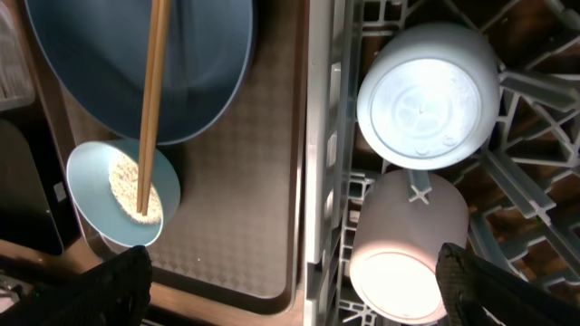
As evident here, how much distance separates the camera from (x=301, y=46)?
9.04 inches

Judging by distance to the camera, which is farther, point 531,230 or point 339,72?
point 531,230

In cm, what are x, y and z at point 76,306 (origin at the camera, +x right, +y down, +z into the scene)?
(-4.9, 3.4, 6.7)

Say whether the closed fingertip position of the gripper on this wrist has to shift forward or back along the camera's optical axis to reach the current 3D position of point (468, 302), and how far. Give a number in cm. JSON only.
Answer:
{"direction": "back", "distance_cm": 1.9}

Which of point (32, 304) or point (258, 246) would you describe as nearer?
point (32, 304)

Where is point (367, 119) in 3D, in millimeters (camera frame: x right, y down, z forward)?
(43, -23, 159)

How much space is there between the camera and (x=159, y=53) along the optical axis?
230mm

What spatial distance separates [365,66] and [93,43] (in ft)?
0.825

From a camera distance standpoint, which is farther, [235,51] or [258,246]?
[258,246]

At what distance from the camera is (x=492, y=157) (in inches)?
7.50

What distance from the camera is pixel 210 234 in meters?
0.335

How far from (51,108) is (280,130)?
27.2cm

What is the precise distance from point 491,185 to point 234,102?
0.220m

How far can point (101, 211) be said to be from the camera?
0.335 meters

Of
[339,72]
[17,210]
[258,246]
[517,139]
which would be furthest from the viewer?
[17,210]

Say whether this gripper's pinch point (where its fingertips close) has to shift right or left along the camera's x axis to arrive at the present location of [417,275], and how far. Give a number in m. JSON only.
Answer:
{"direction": "right", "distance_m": 0.067}

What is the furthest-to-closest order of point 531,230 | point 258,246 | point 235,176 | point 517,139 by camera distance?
point 258,246, point 235,176, point 531,230, point 517,139

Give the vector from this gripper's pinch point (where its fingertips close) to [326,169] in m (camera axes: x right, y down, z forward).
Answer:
(0.023, -0.030, 0.075)

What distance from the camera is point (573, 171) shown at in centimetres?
18.7

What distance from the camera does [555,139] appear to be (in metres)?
0.195

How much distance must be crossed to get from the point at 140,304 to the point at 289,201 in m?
0.195

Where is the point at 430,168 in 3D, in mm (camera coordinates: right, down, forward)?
(76, 4, 157)

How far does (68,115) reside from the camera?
33.7 cm

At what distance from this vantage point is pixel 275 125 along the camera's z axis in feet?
0.857

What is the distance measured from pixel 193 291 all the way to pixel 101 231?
0.137m

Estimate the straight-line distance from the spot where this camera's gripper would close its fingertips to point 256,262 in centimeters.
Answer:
24.8

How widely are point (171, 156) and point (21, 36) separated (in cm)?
20.9
